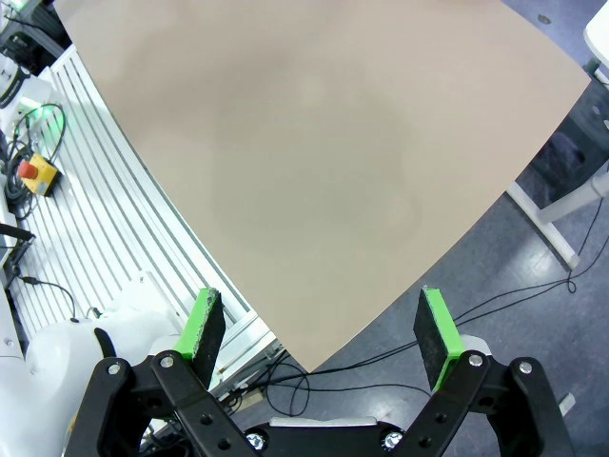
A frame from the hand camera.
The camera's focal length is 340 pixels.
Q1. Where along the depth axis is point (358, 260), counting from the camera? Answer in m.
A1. Around 0.379 m

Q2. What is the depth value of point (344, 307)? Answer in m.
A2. Around 0.372 m

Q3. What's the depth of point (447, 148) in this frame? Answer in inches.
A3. Around 15.1 in

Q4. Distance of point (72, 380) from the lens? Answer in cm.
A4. Around 30.6 cm

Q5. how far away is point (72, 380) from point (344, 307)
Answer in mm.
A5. Around 330 mm

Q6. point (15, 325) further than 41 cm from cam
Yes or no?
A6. Yes

